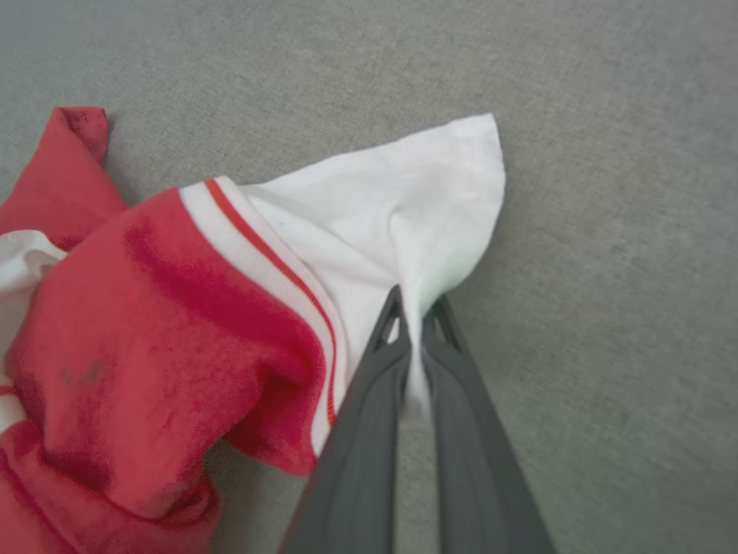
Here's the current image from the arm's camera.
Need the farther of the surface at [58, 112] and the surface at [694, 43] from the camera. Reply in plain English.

Of the surface at [58, 112] and the surface at [694, 43], the one with the larger depth is the surface at [58, 112].

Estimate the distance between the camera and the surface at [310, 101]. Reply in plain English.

Relative to the camera, the surface at [310, 101] sits at a depth of 18.8 centimetres.

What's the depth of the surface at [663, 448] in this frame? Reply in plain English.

In camera coordinates, the surface at [663, 448] has a depth of 11.0 centimetres.

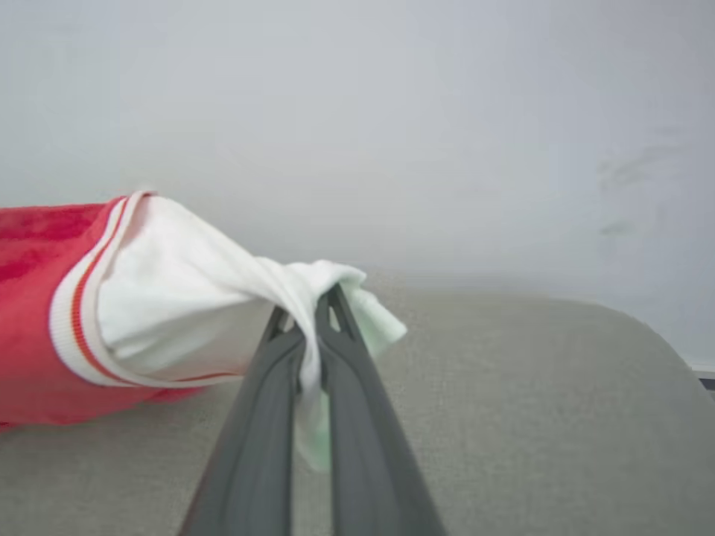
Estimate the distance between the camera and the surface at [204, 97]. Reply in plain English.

Relative to the camera, the surface at [204, 97] sits at a depth of 45.5 centimetres.

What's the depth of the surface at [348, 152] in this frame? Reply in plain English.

In camera coordinates, the surface at [348, 152] has a depth of 49.7 centimetres.

